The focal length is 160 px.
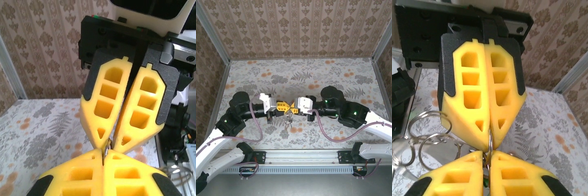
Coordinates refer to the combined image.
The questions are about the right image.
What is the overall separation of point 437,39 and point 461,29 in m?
0.024

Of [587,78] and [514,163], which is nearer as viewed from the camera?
[514,163]

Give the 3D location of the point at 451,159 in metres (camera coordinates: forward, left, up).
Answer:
(0.413, 0.101, -0.160)

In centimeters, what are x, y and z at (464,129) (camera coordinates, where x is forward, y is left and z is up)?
(9.1, 1.5, -1.8)

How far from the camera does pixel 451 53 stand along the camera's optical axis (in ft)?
0.304

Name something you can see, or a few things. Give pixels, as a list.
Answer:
- thin metal keyring (490, 143)

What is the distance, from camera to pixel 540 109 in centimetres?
70.9

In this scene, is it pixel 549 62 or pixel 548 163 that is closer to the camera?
pixel 548 163

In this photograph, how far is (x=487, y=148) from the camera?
0.291 ft

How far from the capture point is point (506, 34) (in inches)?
4.42

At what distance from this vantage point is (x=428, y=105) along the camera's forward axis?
51.0 centimetres

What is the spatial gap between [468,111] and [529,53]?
2.313 ft

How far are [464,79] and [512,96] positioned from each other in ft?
0.104

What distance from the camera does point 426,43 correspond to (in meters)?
0.117

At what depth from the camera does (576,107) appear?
818mm

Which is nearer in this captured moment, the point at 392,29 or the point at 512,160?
the point at 512,160

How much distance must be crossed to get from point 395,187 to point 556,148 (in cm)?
51.7

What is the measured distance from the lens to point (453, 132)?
10.3 cm
